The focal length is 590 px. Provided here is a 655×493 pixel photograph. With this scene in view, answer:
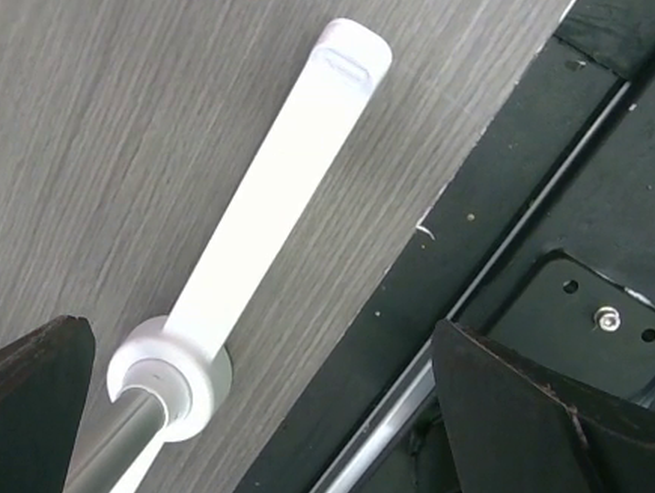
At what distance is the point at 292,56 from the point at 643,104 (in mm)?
143

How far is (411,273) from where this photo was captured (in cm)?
28.5

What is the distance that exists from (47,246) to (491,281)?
0.22m

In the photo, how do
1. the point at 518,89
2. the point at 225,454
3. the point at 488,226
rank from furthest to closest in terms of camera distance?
the point at 225,454 > the point at 488,226 > the point at 518,89

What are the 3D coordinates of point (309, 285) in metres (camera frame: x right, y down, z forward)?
(-0.009, 0.019, 0.284)

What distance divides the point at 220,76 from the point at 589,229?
0.566 ft

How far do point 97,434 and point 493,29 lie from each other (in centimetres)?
22.6

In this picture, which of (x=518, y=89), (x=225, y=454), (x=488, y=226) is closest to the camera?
(x=518, y=89)

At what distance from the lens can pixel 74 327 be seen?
13.0cm

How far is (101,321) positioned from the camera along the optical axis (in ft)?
0.98

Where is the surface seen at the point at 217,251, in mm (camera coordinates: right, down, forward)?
(-49, 2, 259)

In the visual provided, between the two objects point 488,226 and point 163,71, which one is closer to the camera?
point 163,71

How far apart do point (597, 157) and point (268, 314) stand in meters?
0.16

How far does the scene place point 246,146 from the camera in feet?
0.87

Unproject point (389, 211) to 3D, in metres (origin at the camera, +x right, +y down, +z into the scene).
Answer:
(0.027, -0.015, 0.270)

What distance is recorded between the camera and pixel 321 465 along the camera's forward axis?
0.33 metres

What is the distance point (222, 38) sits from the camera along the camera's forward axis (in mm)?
253

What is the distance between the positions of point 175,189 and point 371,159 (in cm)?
9.2

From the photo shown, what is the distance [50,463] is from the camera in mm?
114

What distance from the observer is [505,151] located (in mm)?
268

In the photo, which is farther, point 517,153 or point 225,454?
point 225,454

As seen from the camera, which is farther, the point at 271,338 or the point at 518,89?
the point at 271,338

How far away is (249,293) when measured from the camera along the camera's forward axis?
263 millimetres
